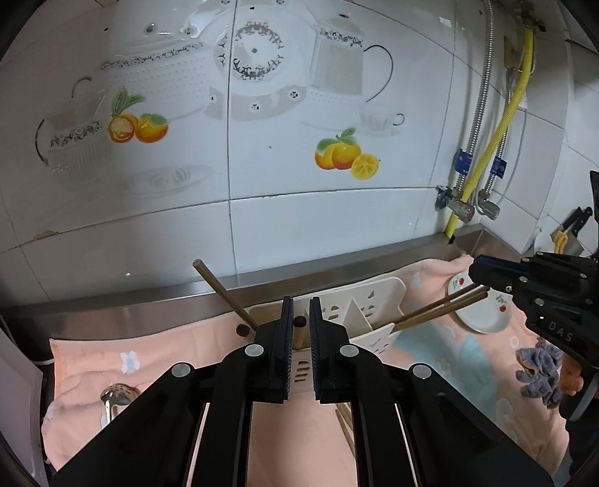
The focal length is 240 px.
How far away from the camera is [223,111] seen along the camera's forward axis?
0.20 metres

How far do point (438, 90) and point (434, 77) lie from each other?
2.3cm

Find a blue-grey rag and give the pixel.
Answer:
(536, 373)

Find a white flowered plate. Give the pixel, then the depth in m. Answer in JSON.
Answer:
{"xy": [486, 319], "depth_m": 0.382}

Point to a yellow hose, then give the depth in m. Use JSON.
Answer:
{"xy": [490, 150], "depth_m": 0.316}

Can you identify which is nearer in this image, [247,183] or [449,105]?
[247,183]

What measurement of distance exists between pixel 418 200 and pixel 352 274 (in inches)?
6.96

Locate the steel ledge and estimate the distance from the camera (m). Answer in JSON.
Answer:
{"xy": [145, 296], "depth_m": 0.259}

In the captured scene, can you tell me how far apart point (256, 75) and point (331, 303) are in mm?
266

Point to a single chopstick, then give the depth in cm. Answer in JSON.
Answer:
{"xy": [218, 288], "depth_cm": 17.3}

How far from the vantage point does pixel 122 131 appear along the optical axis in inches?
6.41

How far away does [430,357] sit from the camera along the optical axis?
33.5 centimetres

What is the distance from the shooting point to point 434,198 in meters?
0.39

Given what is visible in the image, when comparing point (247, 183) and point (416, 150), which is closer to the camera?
point (247, 183)

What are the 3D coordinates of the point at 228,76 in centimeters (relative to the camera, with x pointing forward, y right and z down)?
(17.7, -6.8, -15.8)

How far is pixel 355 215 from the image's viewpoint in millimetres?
339

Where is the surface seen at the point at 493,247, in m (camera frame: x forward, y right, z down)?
(0.494, 0.538, 0.011)

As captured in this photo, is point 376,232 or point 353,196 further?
point 376,232

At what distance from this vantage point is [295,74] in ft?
0.65

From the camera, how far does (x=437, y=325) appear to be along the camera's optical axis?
15.53 inches

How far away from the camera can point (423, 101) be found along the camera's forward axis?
26.4 cm

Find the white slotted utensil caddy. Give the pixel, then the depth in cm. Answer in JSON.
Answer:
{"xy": [379, 292], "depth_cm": 29.8}

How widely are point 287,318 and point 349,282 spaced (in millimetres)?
289
